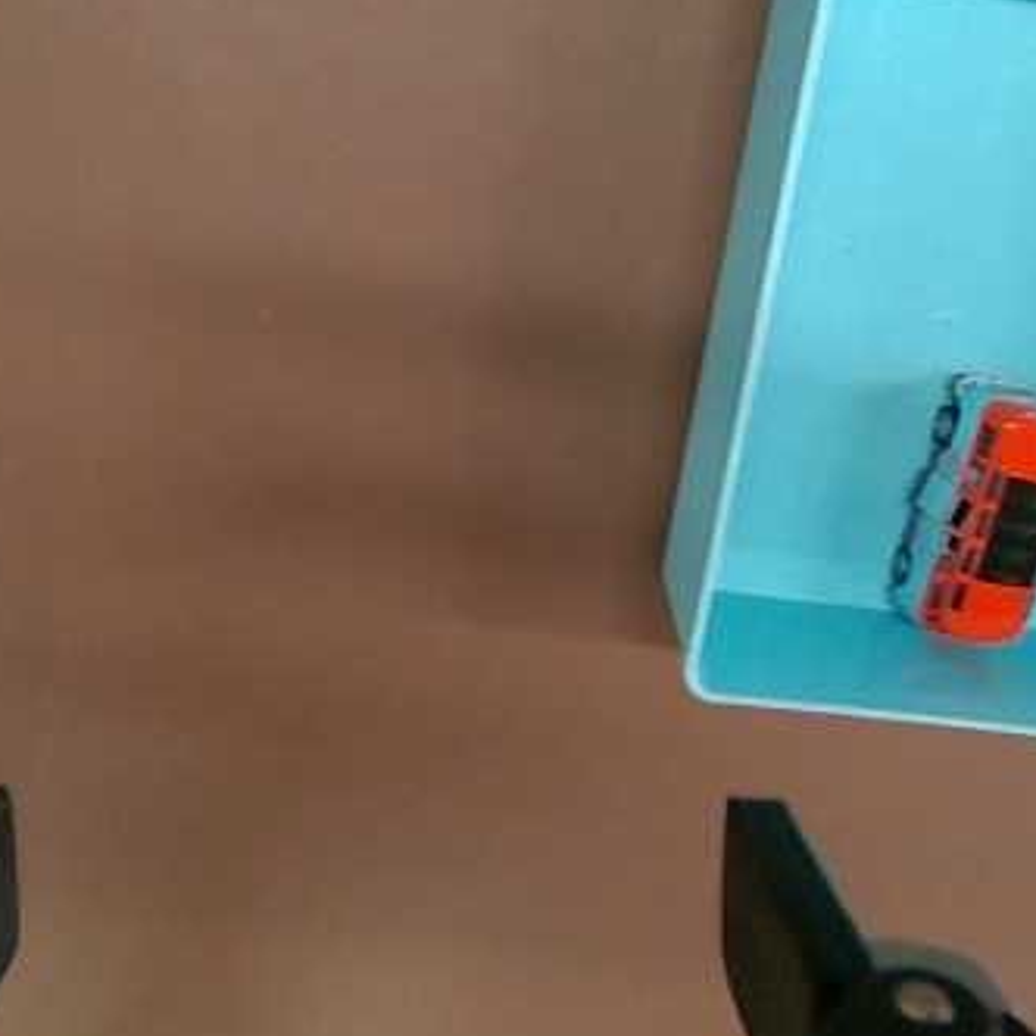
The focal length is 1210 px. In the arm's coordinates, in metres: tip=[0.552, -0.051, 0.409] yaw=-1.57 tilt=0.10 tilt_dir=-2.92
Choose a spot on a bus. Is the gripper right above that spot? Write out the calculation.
Bus: pixel (993, 522)
Going straight down, the gripper lands at: (408, 334)
Gap right in the image ≈ 0.259 m
Gap up in the image ≈ -0.081 m
Image right, in the arm's axes = (cos(yaw), sin(yaw)) = (cos(-1.57), sin(-1.57)) = (0.001, -1.000)
Image up, in the arm's axes = (-sin(yaw), cos(yaw)) = (1.000, 0.001)
Move = gap right * image right + gap up * image up = 0.259 * (0.001, -1.000) + (-0.081) * (1.000, 0.001) = (-0.081, -0.259) m
Goal = tip + move = (0.552, -0.051) + (-0.081, -0.259) = (0.471, -0.310) m
Distance to move = sqrt((-0.081)^2 + (-0.259)^2) = 0.271 m
Lined up (within 0.02 m)? 0.271 >= 0.02, so no
